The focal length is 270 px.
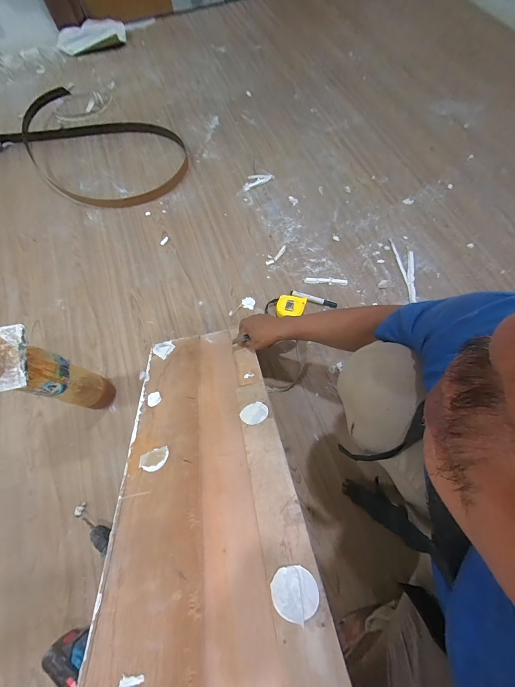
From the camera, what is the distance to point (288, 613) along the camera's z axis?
29.9 cm

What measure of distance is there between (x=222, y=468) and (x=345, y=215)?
0.881 meters

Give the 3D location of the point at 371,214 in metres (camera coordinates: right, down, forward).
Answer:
(0.388, -0.442, 0.933)

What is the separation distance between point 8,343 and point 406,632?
69.8 cm

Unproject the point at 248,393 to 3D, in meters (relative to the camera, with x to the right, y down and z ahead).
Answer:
(-0.019, 0.103, 0.564)

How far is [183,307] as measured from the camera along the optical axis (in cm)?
82.7

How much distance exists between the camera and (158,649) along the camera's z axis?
29.6cm

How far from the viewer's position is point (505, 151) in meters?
1.051

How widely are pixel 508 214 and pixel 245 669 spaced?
1.324m

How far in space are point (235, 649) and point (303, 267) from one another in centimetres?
82.2

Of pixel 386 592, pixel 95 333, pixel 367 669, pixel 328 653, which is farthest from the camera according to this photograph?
pixel 95 333

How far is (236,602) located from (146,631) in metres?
0.104

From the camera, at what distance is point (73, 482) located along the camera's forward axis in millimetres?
657

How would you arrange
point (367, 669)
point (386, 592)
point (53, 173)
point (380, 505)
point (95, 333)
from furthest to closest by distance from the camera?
point (53, 173)
point (95, 333)
point (386, 592)
point (380, 505)
point (367, 669)

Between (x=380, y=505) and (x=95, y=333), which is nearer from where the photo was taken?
(x=380, y=505)

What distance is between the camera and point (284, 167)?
1.013 m

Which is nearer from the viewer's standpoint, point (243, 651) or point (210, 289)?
point (243, 651)

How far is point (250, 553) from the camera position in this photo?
0.354 metres

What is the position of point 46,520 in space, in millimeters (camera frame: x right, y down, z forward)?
(-486, 407, 630)

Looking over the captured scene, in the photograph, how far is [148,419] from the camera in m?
0.551

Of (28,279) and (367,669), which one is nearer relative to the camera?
(367,669)

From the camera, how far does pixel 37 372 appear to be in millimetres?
492

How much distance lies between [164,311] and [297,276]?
0.421 metres
